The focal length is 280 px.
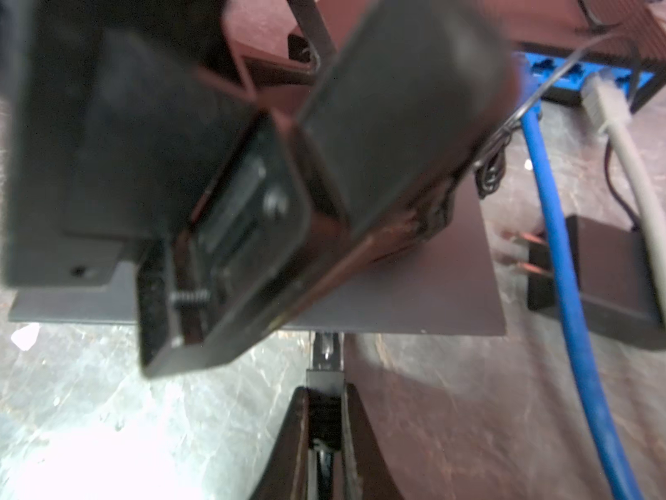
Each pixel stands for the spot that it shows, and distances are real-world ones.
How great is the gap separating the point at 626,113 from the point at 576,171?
0.096 ft

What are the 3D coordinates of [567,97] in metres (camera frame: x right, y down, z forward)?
(0.135, -0.083, 0.167)

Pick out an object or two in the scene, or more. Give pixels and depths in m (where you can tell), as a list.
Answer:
- flat black box (423,303)
- small black plug (325,380): 0.091 m

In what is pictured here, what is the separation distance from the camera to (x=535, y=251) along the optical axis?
0.130 metres

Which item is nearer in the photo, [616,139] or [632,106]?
[616,139]

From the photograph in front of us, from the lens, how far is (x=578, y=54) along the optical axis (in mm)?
141

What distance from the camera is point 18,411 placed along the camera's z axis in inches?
3.75

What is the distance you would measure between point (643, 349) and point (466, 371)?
77 millimetres

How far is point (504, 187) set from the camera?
147 millimetres

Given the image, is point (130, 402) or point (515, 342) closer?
point (130, 402)

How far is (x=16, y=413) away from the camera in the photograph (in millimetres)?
95

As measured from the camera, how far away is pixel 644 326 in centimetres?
10.6

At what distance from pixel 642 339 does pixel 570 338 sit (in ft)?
0.136

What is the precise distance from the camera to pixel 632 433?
0.113 m

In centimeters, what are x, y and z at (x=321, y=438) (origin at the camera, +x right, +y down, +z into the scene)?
(-0.4, 5.2, 8.5)

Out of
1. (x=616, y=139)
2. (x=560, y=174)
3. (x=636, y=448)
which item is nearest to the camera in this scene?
(x=636, y=448)

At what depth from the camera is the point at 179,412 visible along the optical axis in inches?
3.94

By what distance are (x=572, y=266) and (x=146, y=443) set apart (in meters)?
0.161
